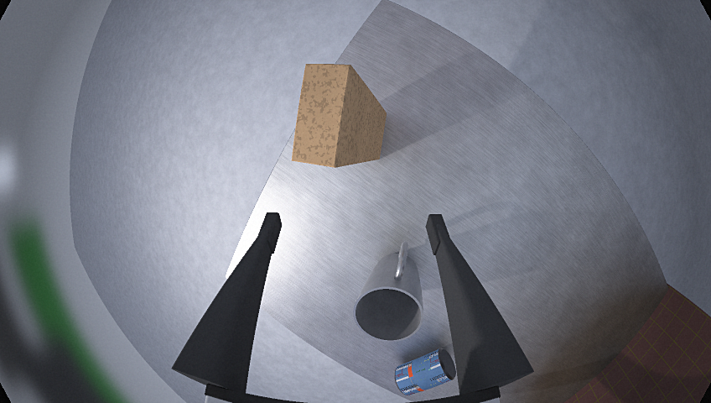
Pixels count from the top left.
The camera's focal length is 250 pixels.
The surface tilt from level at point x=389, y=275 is 87 degrees.
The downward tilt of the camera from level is 73 degrees.
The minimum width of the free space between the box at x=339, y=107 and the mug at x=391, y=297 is 12.3 cm.
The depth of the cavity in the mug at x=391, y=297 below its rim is 12.5 cm.
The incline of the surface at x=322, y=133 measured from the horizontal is 0 degrees.
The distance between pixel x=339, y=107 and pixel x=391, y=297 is 34.8 cm.
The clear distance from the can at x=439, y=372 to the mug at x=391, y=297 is 14.2 cm.
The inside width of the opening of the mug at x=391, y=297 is 8.8 cm.
